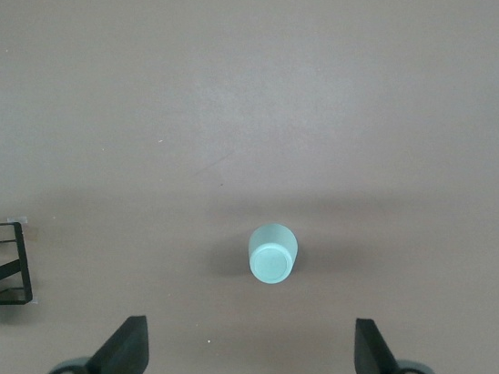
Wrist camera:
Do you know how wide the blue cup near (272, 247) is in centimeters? 6.7
